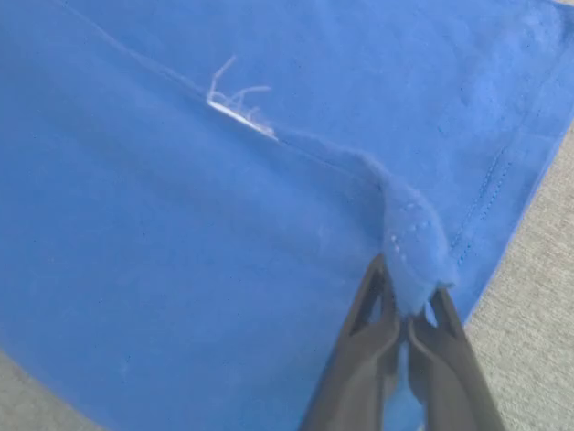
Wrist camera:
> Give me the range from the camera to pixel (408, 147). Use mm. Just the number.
172
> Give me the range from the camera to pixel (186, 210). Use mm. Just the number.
161
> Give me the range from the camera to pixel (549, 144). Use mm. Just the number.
170
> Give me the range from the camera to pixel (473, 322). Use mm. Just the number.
140
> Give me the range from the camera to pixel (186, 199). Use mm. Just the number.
162
